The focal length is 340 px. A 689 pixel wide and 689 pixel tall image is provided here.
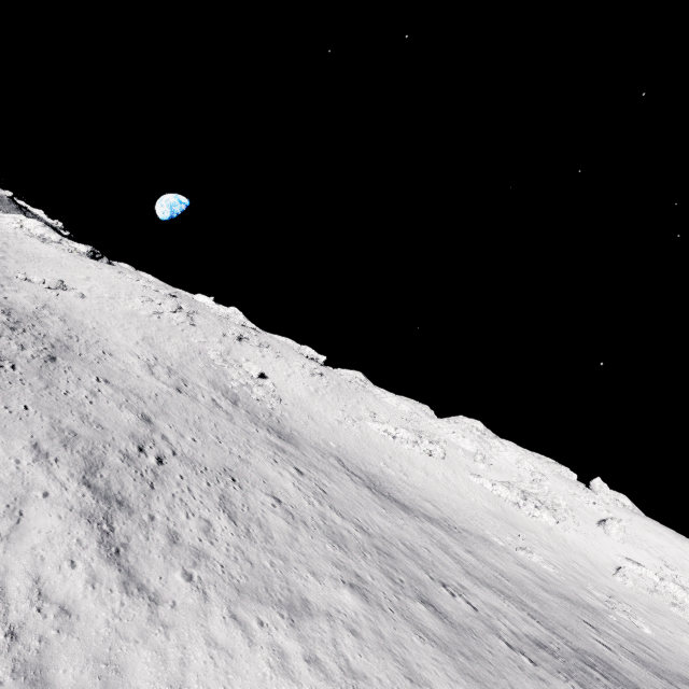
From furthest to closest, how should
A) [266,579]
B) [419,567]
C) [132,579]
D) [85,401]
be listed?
[419,567]
[85,401]
[266,579]
[132,579]

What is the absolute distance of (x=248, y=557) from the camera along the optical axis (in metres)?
12.9

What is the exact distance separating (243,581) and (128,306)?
37.5 meters

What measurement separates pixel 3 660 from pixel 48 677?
0.90 metres

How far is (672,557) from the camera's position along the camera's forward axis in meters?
45.1

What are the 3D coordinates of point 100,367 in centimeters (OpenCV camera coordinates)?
(-1578, 150, 2230)

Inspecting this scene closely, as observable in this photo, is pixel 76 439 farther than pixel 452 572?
No

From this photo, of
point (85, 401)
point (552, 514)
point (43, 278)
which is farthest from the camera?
point (552, 514)

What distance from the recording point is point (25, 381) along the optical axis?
15.7 meters

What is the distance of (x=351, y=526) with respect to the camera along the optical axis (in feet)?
63.6

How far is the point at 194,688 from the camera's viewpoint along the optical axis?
792 centimetres

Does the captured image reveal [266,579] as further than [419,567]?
No

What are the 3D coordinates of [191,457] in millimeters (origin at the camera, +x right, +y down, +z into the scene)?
(-7856, 5761, 17641)

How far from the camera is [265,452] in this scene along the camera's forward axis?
2369 cm

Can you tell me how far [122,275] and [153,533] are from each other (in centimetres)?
4992

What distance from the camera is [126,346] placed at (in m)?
30.6

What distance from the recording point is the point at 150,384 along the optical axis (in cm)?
2434

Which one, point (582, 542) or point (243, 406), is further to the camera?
point (582, 542)

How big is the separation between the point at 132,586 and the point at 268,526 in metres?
6.52

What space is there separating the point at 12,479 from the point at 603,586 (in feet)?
158

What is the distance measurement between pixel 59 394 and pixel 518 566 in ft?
119

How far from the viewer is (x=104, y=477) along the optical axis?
12898mm

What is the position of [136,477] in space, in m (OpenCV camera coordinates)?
(-8.38, 5.35, 13.85)
